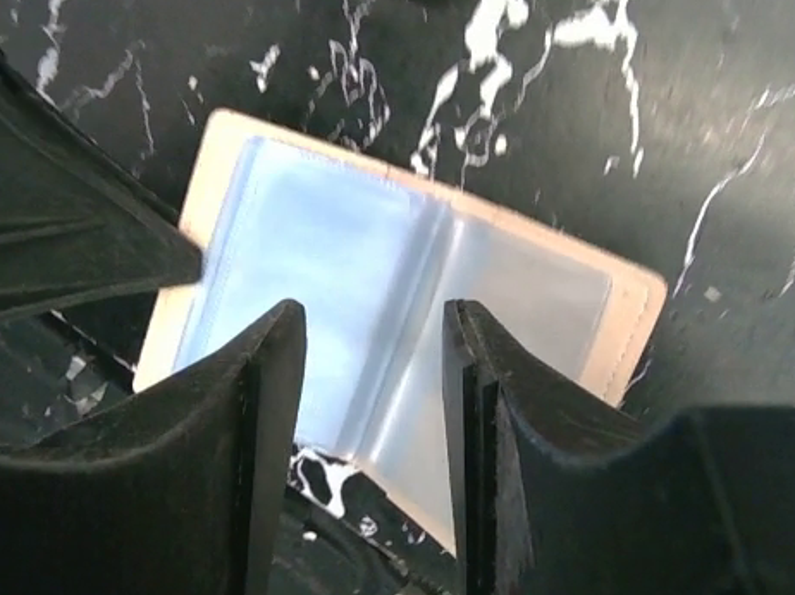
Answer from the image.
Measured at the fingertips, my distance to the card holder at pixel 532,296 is 78 millimeters.
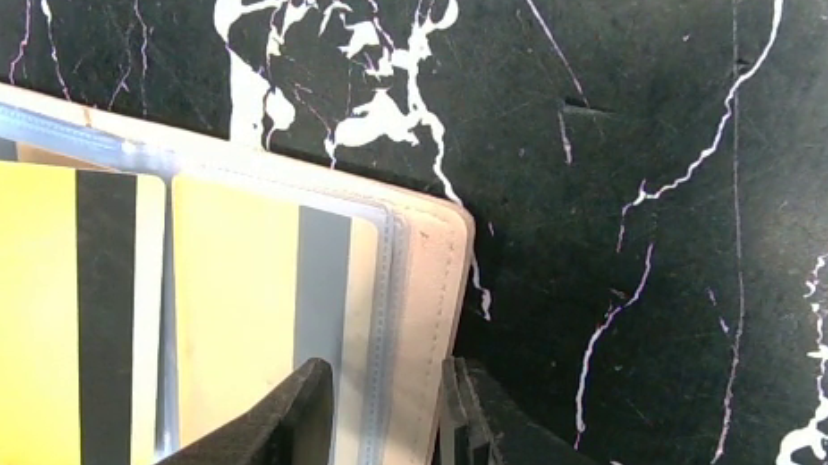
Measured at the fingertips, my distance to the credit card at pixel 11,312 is 91 millimeters.
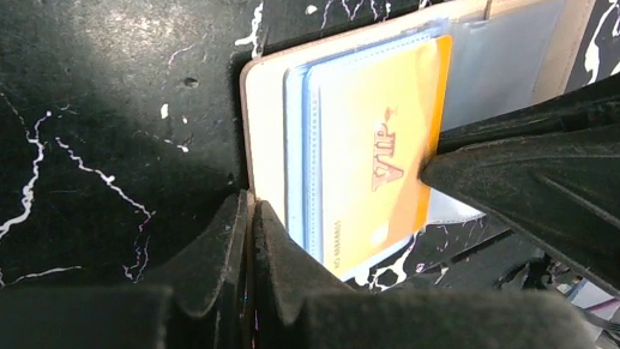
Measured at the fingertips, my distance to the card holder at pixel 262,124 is 30 millimeters.
